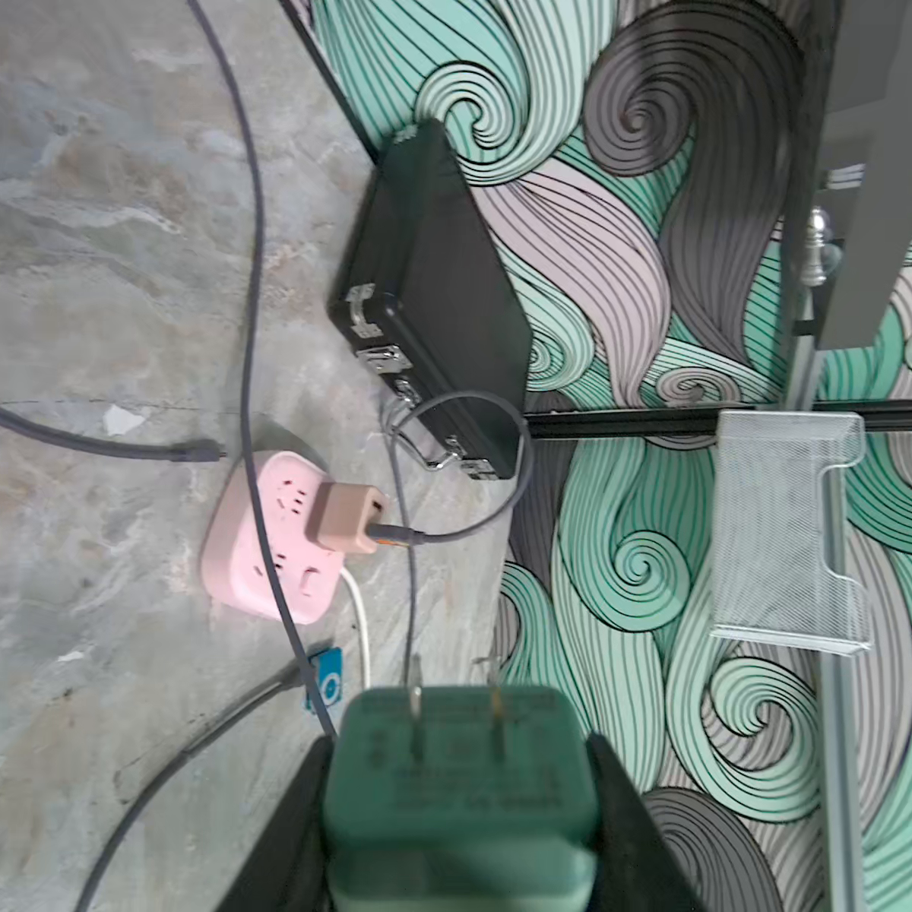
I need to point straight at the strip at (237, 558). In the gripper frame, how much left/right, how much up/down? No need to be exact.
The sideways and vertical offset from the gripper's axis to the strip at (237, 558) is 5 in to the left and 4 in down.
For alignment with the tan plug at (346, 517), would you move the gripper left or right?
Should be left.
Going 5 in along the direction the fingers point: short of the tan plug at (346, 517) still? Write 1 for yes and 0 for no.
1
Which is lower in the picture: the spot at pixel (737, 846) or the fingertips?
In the picture, the spot at pixel (737, 846) appears lower than the fingertips.
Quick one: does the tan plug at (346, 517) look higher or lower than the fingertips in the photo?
In the photo, the tan plug at (346, 517) appears higher than the fingertips.
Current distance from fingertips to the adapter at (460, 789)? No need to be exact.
Approximately 1 in.
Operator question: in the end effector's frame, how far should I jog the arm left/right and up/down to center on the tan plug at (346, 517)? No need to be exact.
Go 3 in to the left and 4 in down.
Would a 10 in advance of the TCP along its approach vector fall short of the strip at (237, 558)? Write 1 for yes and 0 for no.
0
